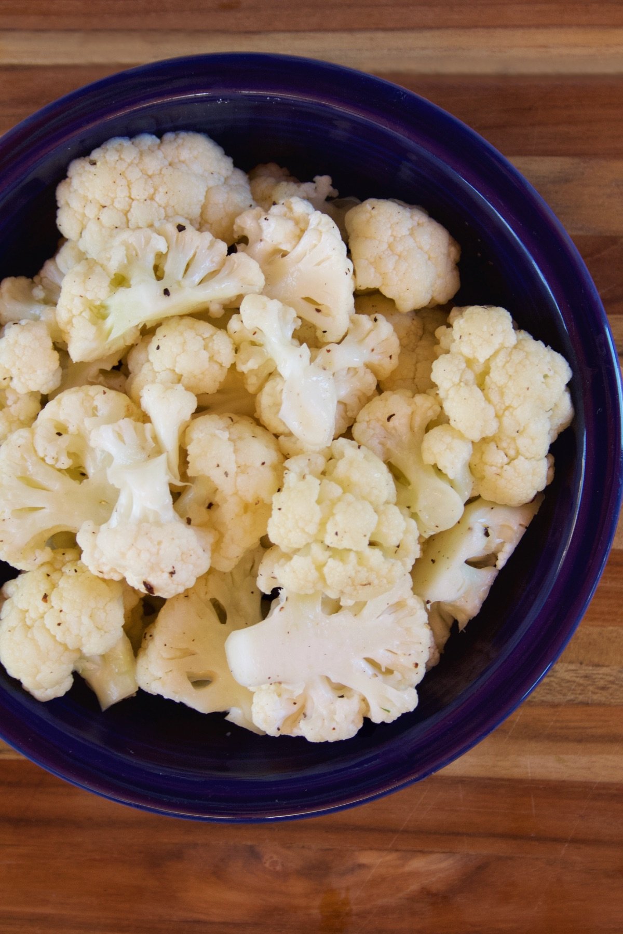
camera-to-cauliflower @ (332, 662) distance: 270 millimeters
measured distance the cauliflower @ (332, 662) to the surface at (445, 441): 66 millimeters
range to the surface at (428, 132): 268 millimeters
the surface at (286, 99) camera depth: 269 millimeters
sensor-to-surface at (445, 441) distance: 267 millimeters
